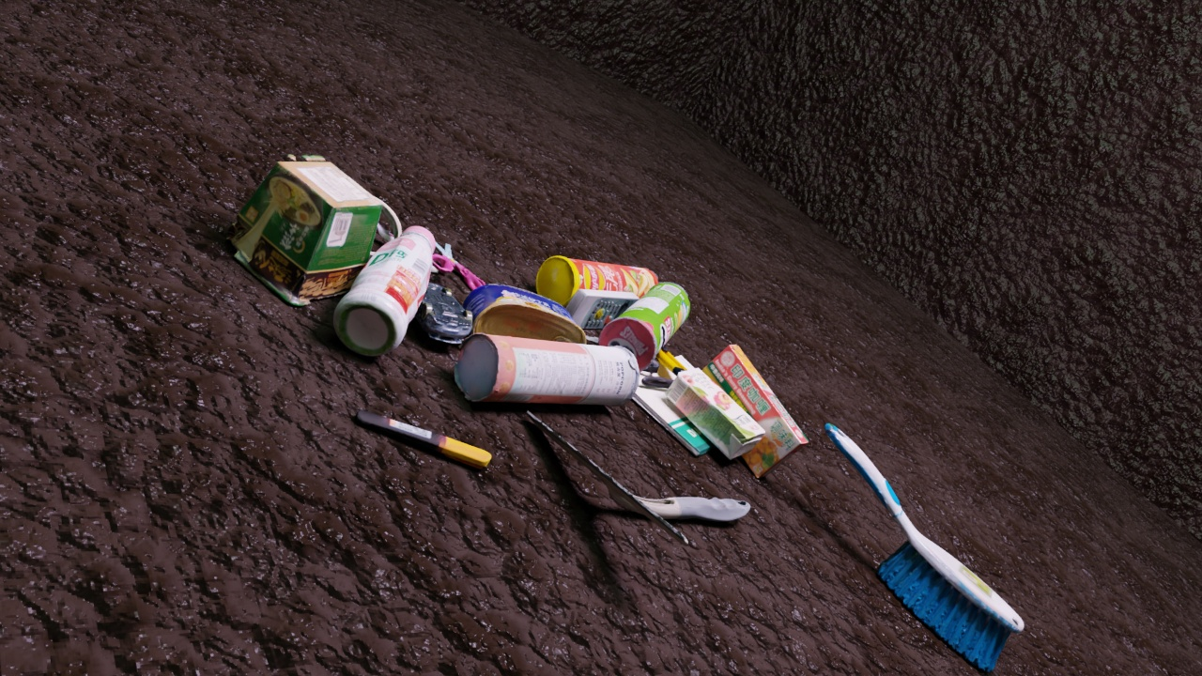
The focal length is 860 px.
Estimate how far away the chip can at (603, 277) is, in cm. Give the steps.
Edge pixels: (539, 267), (656, 284)
Actual size across the line of sight: about 16.9 cm
Apparent size = sqrt((656 - 539)^2 + (284 - 267)^2) = 118 px
Depth = focal length * actual size / apparent size = 860 * 16.9 / 118 = 123.2 cm
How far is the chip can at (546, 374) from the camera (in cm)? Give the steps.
Edge pixels: (454, 367), (640, 374)
Actual size across the line of sight: about 20.0 cm
Apparent size = sqrt((640 - 454)^2 + (374 - 367)^2) = 186 px
Depth = focal length * actual size / apparent size = 860 * 20.0 / 186 = 92.5 cm
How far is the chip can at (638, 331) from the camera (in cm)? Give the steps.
Edge pixels: (676, 283), (625, 348)
Actual size across the line of sight: about 10.8 cm
Apparent size = sqrt((676 - 625)^2 + (348 - 283)^2) = 83 px
Depth = focal length * actual size / apparent size = 860 * 10.8 / 83 = 111.9 cm
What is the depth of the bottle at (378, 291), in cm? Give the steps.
Edge pixels: (419, 225), (355, 353)
Actual size across the line of sight: about 14.6 cm
Apparent size = sqrt((419 - 355)^2 + (353 - 225)^2) = 143 px
Depth = focal length * actual size / apparent size = 860 * 14.6 / 143 = 87.8 cm
